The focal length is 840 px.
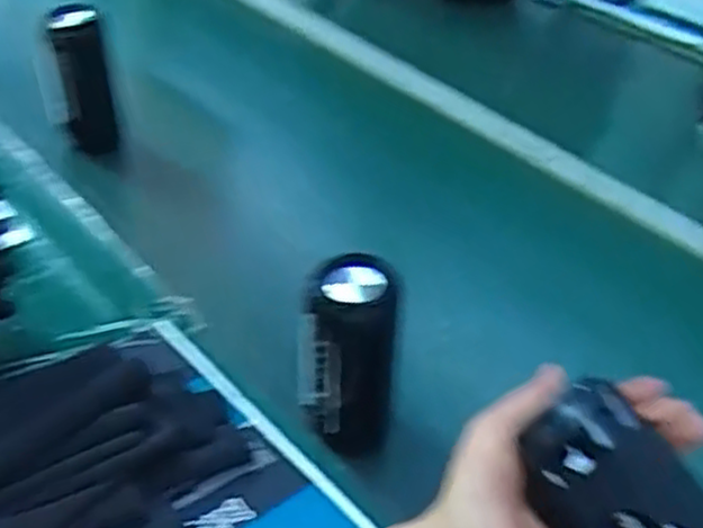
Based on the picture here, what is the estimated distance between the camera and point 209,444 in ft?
1.896

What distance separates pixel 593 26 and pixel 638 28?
0.072 meters

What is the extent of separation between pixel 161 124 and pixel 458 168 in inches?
19.52

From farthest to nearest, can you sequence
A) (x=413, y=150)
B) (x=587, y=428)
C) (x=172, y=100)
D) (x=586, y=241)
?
(x=172, y=100), (x=413, y=150), (x=586, y=241), (x=587, y=428)

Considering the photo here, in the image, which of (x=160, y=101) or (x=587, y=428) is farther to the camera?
(x=160, y=101)

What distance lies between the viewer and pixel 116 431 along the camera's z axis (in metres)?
0.550

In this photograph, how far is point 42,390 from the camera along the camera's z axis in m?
0.570

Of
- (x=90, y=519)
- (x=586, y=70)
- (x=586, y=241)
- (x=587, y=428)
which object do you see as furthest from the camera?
(x=586, y=70)

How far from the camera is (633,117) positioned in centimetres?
133.2

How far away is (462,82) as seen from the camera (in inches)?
57.86

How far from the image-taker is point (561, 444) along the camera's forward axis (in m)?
0.400

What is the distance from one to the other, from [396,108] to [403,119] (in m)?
0.019

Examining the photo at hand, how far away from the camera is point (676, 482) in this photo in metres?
0.403

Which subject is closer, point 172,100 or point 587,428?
point 587,428

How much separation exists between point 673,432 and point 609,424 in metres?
0.060

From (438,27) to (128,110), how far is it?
0.541 meters

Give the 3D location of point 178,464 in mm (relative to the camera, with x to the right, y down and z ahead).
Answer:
(-112, 131, 556)

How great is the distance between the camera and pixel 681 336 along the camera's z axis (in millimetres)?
860

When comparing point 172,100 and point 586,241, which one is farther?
point 172,100

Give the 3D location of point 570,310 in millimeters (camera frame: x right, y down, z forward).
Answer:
(249, 52, 937)

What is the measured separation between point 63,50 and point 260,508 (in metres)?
0.529

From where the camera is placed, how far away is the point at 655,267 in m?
0.879

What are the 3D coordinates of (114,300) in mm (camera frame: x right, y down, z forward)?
(-193, 30, 707)
